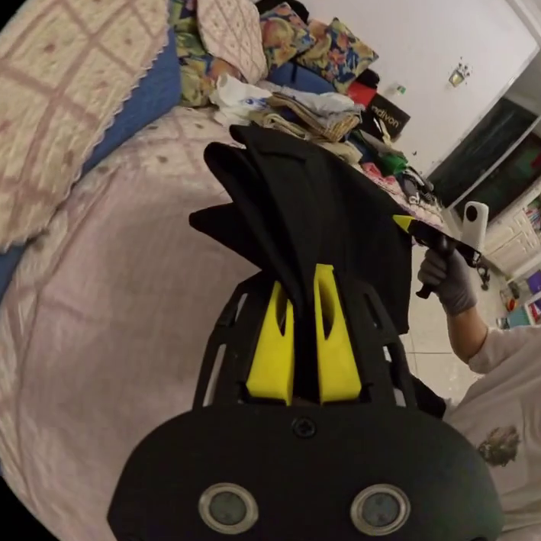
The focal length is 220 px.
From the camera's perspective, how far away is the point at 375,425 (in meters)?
0.045

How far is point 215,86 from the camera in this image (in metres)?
1.144

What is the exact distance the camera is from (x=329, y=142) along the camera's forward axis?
111.5 centimetres

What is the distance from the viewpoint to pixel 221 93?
3.853 ft

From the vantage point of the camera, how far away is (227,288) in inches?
25.61

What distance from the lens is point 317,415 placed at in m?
0.051

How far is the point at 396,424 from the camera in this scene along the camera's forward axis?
0.143 ft
